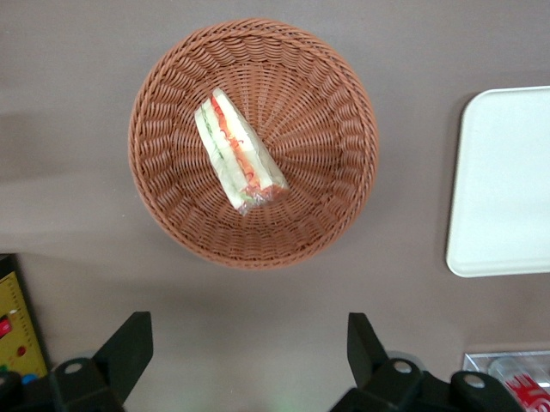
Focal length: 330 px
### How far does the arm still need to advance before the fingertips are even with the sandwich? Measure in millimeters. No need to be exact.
Around 193 millimetres forward.

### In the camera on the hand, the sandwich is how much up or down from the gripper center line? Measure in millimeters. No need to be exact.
Offset is 79 millimetres up.

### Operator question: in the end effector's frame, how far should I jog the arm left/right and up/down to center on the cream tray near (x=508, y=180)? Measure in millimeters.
It's 331 millimetres to the right and 44 millimetres up in the gripper's frame.

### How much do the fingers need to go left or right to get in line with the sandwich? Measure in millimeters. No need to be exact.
Just about 28 millimetres to the left.

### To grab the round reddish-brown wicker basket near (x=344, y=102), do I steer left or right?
The round reddish-brown wicker basket? right.

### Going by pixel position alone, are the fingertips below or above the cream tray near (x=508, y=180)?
The fingertips appear below the cream tray near (x=508, y=180) in the image.

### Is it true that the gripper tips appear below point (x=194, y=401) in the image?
No.

